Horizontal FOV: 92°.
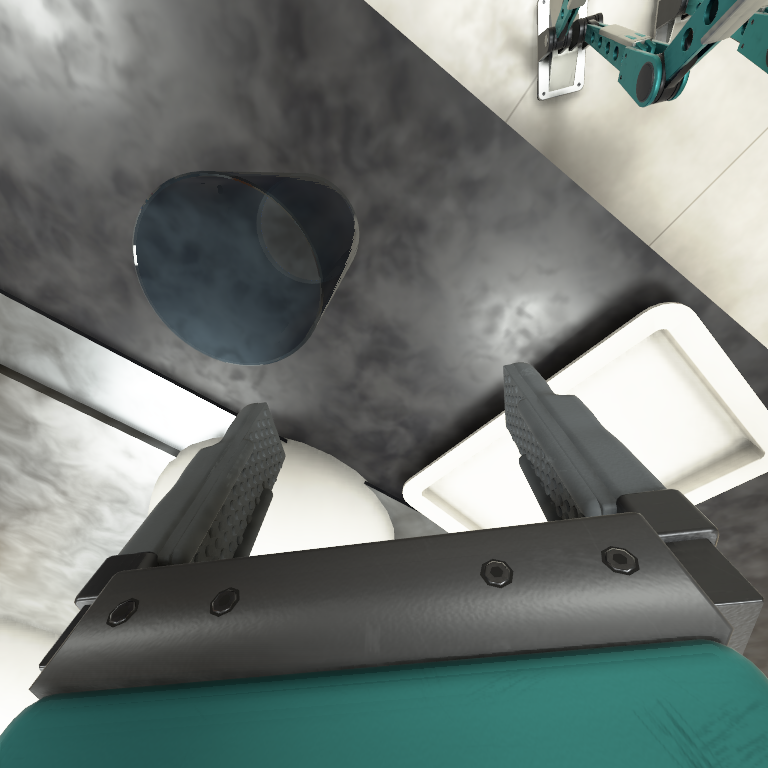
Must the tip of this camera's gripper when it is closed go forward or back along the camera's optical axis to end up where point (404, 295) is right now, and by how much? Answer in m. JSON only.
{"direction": "forward", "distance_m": 0.217}

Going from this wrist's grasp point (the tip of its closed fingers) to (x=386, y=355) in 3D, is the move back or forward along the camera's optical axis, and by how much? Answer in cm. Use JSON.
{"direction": "forward", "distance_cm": 25.3}

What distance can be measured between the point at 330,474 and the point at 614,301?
0.365 metres

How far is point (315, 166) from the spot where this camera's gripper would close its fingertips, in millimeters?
266

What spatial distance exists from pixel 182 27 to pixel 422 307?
28.7cm

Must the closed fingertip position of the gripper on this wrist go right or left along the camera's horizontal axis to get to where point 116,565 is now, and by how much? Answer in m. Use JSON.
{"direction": "left", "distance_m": 0.061}

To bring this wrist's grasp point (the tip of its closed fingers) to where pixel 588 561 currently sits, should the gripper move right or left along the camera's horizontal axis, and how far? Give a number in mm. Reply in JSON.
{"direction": "right", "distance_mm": 29}

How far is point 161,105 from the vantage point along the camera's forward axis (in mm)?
306

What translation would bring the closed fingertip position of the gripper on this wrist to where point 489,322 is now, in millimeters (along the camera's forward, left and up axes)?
(225, -106, 75)

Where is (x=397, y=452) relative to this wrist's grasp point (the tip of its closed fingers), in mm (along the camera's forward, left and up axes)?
(322, -16, -76)

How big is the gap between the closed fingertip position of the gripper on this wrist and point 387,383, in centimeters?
27.1

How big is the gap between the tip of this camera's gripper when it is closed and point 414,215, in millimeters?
244

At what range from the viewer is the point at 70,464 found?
507 millimetres

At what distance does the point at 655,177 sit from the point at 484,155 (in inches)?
44.81

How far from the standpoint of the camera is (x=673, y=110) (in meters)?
1.007

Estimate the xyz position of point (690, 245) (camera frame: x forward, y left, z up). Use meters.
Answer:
(1.171, -0.969, 0.438)

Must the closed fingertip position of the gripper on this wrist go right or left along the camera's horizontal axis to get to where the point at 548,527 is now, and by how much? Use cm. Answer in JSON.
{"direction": "right", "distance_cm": 2.6}

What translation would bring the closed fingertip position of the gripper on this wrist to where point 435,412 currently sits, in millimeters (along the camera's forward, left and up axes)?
(286, -60, -22)

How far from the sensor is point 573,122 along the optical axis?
40.84 inches

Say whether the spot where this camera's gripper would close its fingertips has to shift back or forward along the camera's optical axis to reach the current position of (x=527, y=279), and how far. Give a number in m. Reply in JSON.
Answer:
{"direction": "forward", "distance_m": 0.200}
